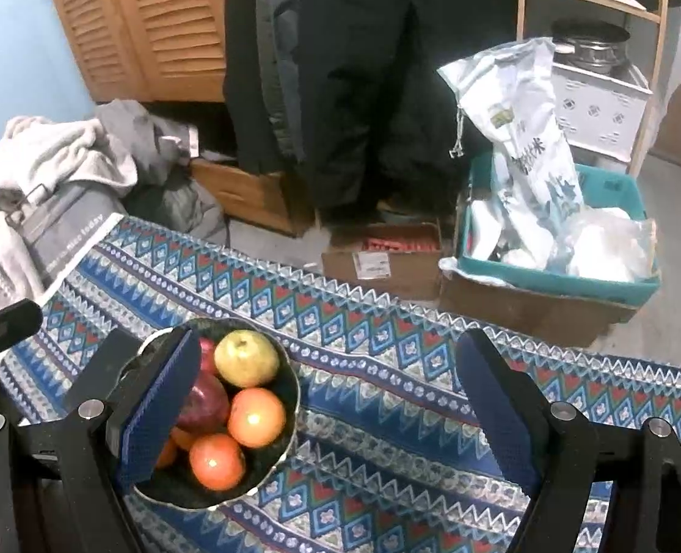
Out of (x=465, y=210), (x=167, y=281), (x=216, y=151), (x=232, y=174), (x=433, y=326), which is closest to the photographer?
(x=433, y=326)

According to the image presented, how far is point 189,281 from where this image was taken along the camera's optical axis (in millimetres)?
544

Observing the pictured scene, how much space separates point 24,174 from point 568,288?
944mm

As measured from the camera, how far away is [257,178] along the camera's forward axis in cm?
92.5

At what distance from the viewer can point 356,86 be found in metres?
0.508

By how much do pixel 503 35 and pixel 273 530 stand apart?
30.56 inches

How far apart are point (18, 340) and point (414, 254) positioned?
741 millimetres

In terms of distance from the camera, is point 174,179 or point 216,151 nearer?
point 174,179

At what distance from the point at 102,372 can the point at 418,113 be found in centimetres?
65.4

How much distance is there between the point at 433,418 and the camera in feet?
1.262

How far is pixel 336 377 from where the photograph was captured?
421mm

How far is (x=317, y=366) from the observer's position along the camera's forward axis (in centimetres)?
44.4

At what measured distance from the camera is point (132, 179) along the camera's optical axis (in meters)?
0.714

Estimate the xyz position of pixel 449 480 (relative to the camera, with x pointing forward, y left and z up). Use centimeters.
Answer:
(34.4, -11.4, -21.7)

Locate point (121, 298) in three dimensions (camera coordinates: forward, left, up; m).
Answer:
(0.542, 0.356, -0.045)

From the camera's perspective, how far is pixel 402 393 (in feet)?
1.302

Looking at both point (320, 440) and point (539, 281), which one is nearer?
point (320, 440)

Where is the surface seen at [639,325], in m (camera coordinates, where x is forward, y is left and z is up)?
(0.767, -0.792, -0.155)

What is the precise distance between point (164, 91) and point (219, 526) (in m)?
0.959

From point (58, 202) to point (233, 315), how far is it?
16.27 inches

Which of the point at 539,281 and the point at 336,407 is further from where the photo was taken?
the point at 539,281

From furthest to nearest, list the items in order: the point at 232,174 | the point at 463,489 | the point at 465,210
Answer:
1. the point at 232,174
2. the point at 465,210
3. the point at 463,489

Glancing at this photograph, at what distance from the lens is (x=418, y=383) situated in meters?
0.405
